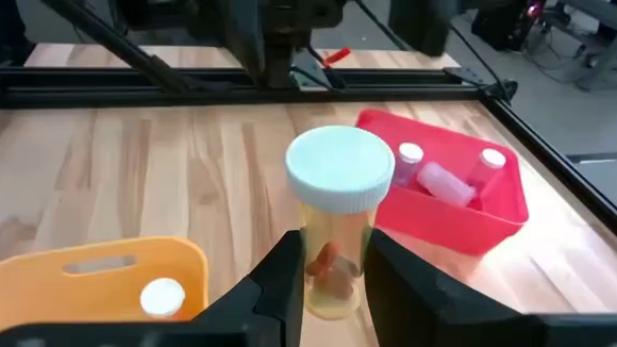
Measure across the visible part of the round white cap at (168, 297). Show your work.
Real size ≈ 2.7 cm
Edge pixels: (140, 297), (184, 297)
Apparent size = 184 − 140 = 44 px
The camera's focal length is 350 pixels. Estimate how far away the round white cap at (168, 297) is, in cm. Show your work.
Depth = focal length × real size ÷ apparent size = 350 × 2.7 ÷ 44 = 21.5 cm
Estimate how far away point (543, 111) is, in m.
2.379
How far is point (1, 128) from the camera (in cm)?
40.7
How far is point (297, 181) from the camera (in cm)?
7.9
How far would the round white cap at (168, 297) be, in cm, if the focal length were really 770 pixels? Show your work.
Depth = focal length × real size ÷ apparent size = 770 × 2.7 ÷ 44 = 47.2 cm
